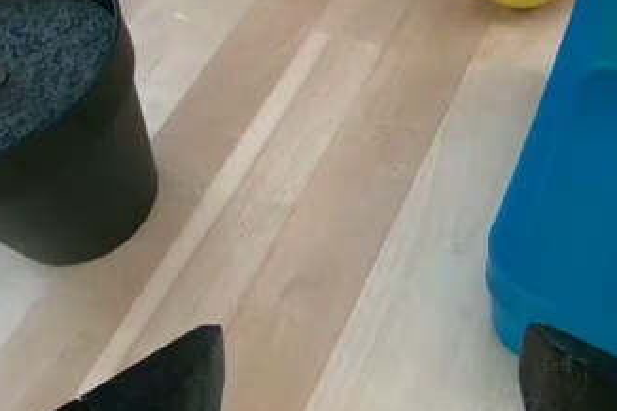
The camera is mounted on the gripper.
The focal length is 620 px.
**Question:** Measure the sideways offset of the dark plant pot at (57, 196) from the jaws. (Unit: m)
**Answer:** 0.108 meters to the left

**Question:** Determine the axial distance between the fingertips and the dark plant pot at (57, 196). (Unit: m)
**Answer:** 0.137 meters

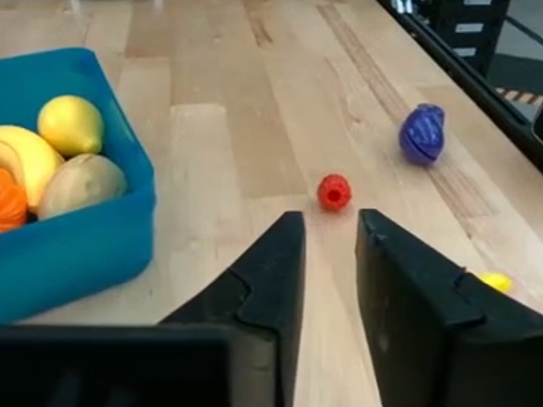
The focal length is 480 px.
**Question:** Measure the sideways offset of the lemon at (69, 117) from the jaws. (Unit: m)
**Answer:** 0.159 meters to the left

**Question:** Determine the axial distance between the fingertips and the lemon at (69, 117). (Unit: m)
**Answer:** 0.217 meters

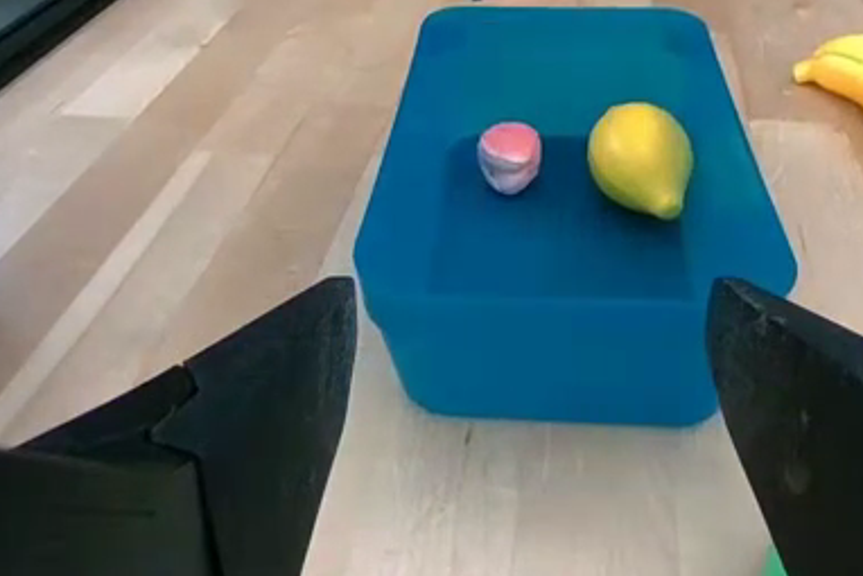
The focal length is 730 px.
**Question:** Measure the sideways offset of the yellow fruit at (640, 154) from the jaws. (Unit: m)
**Answer:** 0.059 meters to the right

**Question:** Determine the axial distance between the fingertips and the yellow fruit at (640, 154). (Unit: m)
**Answer:** 0.189 meters

